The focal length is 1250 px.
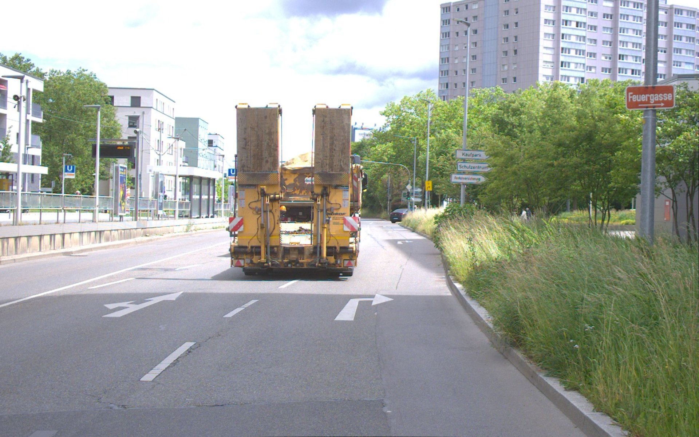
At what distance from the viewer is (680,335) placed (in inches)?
345

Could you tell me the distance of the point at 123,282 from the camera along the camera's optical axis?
2372 centimetres

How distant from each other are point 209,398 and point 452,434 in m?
2.29

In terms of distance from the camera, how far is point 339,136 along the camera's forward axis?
24.2 m

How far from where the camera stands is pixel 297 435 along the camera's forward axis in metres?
8.28

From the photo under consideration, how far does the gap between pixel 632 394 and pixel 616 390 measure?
138 mm

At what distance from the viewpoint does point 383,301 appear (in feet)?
64.7

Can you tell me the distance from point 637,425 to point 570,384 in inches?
102

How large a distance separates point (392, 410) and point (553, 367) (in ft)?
5.88

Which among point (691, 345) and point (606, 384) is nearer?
point (691, 345)

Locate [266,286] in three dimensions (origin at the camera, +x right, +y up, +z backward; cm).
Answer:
(-150, -133, -2319)

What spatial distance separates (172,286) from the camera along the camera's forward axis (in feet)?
74.7

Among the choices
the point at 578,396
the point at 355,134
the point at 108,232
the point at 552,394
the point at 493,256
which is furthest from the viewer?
the point at 108,232

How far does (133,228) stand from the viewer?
4641 centimetres

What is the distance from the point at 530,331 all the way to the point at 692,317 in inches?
87.6

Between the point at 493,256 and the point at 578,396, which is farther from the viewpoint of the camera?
the point at 493,256

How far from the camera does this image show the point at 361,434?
8417 millimetres

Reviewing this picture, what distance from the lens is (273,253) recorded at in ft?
79.5

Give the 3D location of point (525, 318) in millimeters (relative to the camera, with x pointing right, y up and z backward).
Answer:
(1736, -1007, -12173)

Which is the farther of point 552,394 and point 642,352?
point 552,394

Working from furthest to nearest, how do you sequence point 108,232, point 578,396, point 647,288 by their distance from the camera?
point 108,232, point 647,288, point 578,396

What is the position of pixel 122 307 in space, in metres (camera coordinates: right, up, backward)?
(-3.24, -1.35, -18.01)

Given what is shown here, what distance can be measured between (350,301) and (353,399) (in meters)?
9.65
